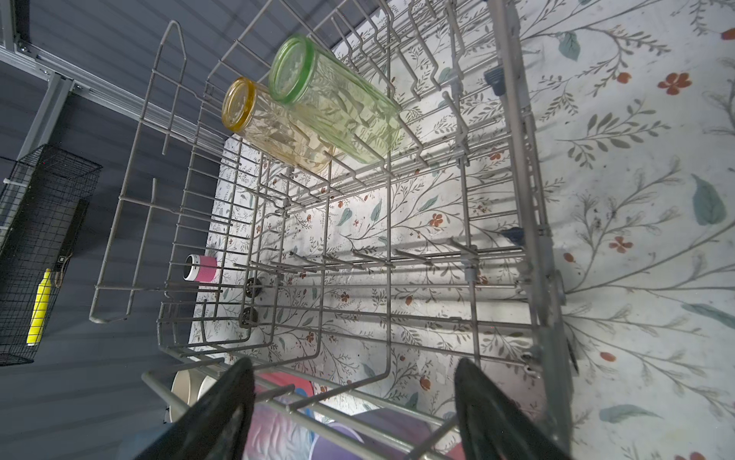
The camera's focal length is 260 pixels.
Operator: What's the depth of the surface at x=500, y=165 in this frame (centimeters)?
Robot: 27.0 cm
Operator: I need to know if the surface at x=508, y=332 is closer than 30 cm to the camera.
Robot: yes
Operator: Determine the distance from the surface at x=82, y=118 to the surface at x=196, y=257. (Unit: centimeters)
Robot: 44.1 cm
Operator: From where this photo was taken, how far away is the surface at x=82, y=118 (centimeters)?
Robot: 65.5 cm
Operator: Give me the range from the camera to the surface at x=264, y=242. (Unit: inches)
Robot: 21.5 in
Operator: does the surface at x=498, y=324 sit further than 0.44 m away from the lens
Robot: no
